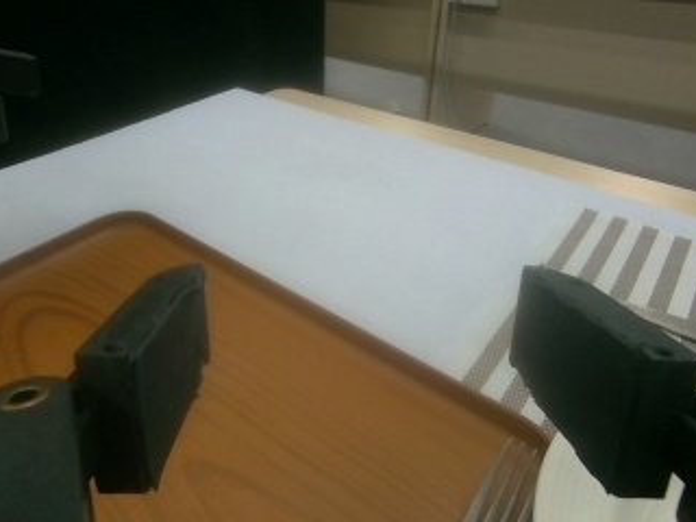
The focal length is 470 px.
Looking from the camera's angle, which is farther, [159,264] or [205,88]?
[205,88]

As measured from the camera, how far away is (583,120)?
214.0 centimetres

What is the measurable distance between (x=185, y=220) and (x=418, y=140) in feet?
0.92

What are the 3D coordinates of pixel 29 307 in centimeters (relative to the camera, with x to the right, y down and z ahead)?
(-21.7, 3.2, 30.7)

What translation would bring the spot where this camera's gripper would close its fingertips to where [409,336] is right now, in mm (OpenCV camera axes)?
(39, 42, 199)

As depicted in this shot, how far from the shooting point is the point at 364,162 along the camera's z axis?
50.8cm

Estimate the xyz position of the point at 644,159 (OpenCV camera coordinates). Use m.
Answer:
(1.243, -0.425, 2.060)

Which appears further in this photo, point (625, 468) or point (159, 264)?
point (159, 264)

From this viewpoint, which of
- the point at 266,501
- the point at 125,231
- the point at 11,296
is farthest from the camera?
the point at 125,231

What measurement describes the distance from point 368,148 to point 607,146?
1970mm

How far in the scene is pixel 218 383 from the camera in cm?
26.8

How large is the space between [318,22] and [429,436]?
109.6cm

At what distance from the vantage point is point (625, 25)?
1.24 meters

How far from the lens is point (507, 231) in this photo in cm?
40.5

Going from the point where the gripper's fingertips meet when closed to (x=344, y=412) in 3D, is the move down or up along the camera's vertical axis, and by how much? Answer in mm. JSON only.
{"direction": "down", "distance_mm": 75}

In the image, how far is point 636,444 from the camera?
2.79 inches

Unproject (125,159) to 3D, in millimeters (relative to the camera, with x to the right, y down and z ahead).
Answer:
(-246, -112, 505)

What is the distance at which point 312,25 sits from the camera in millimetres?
1100

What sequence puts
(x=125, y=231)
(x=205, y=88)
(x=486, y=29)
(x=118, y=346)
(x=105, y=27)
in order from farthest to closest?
(x=486, y=29), (x=205, y=88), (x=105, y=27), (x=125, y=231), (x=118, y=346)

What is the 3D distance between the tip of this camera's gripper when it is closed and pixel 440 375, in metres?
0.17

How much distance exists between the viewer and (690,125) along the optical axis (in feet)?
4.06

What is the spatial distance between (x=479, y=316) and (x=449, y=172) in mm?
205

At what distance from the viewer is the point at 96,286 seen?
328 mm

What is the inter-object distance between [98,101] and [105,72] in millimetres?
46

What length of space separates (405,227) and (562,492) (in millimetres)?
255

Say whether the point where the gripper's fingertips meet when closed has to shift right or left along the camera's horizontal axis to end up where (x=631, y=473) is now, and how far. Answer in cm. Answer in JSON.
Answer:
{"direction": "right", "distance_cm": 4.0}

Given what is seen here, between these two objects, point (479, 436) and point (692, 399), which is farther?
point (479, 436)
